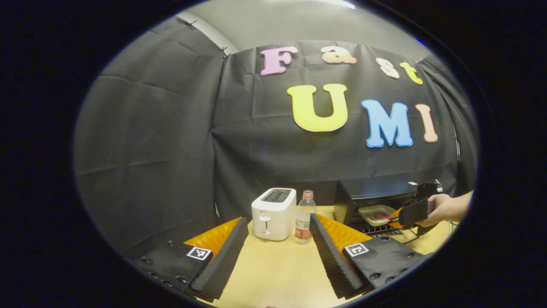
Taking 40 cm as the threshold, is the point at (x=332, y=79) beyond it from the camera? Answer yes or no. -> Yes.
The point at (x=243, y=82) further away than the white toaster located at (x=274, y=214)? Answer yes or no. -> Yes.
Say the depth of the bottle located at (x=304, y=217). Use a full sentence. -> The camera sees the bottle located at (x=304, y=217) at a depth of 37.6 cm.
